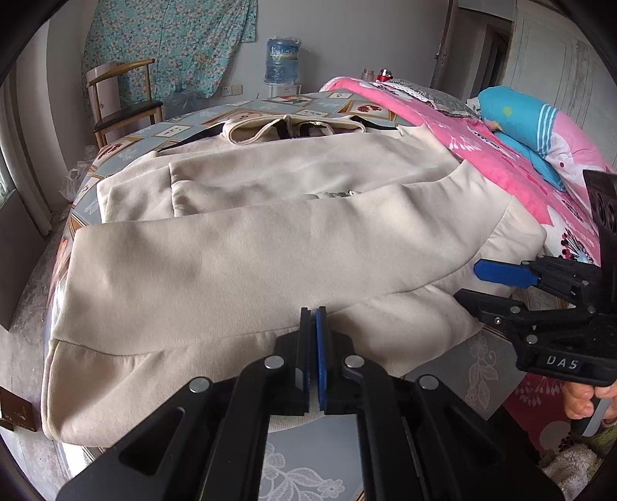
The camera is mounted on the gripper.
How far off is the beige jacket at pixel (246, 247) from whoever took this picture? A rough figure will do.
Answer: 15 centimeters.
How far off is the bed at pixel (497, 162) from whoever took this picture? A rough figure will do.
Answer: 35 centimeters.
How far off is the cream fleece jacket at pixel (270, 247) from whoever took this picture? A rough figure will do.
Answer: 15 centimeters.
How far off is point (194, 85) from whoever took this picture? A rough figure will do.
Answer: 127 centimeters.
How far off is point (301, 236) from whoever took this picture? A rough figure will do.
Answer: 16 centimeters.
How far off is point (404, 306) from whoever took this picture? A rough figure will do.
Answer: 13 centimeters.
